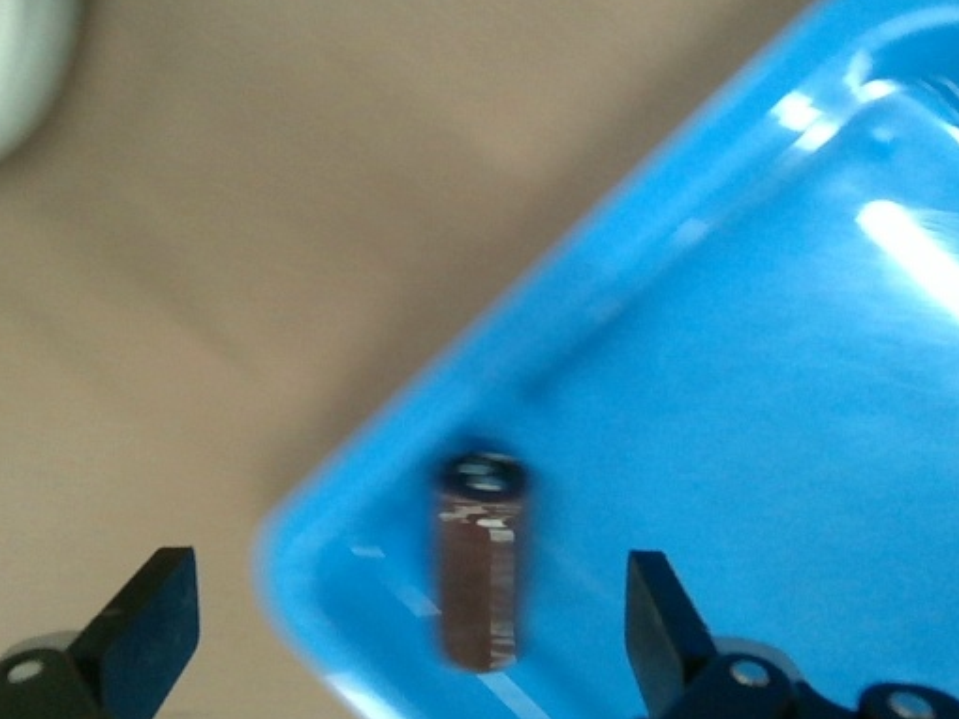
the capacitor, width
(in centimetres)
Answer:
2.3
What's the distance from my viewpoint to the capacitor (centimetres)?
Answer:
19.8
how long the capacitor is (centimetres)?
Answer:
6.3
